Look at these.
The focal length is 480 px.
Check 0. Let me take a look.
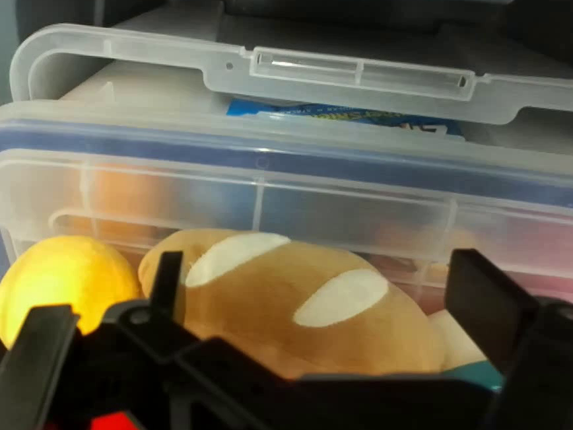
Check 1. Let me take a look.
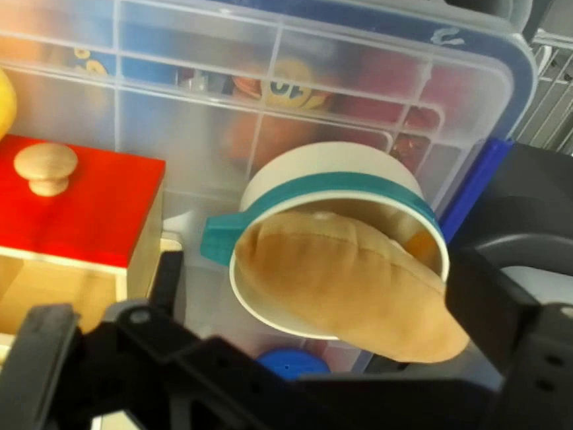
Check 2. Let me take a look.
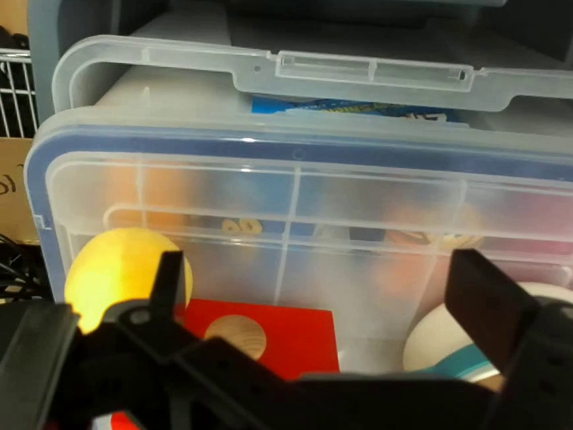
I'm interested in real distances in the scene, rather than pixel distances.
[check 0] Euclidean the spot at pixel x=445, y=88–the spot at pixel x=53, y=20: 23.4 centimetres
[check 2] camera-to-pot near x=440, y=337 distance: 28.7 centimetres
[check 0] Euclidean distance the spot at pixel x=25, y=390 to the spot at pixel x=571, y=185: 22.2 centimetres
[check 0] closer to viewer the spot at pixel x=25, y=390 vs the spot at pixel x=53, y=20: the spot at pixel x=25, y=390
